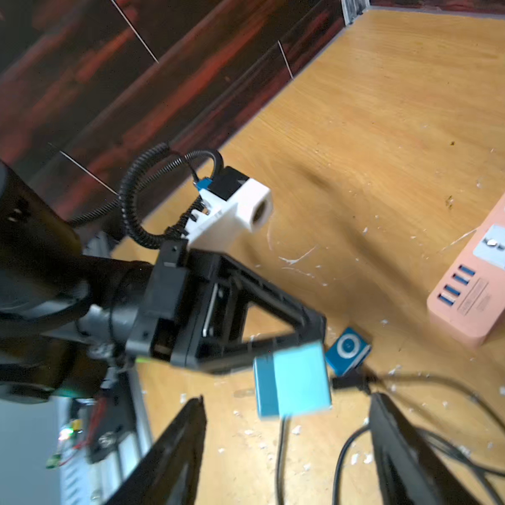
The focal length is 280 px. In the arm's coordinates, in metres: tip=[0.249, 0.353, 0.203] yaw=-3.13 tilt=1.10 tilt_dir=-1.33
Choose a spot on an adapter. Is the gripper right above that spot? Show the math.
Adapter: pixel (293, 379)
Spot straight below the gripper: (371, 437)
Error right in the image ≈ -0.017 m
Error up in the image ≈ 0.020 m
Image right, in the arm's axes = (cos(yaw), sin(yaw)) = (cos(-3.13), sin(-3.13)) = (-1.000, -0.012)
Image up, in the arm's axes = (-sin(yaw), cos(yaw)) = (0.012, -1.000)
Move = error right * image right + error up * image up = -0.017 * (-1.000, -0.012) + 0.020 * (0.012, -1.000) = (0.017, -0.020) m
Target = tip + move = (0.249, 0.353) + (0.017, -0.020) = (0.266, 0.333) m
Length of the move = sqrt(0.017^2 + (-0.020)^2) = 0.026 m
Lined up (within 0.02 m)? 0.026 >= 0.02, so no
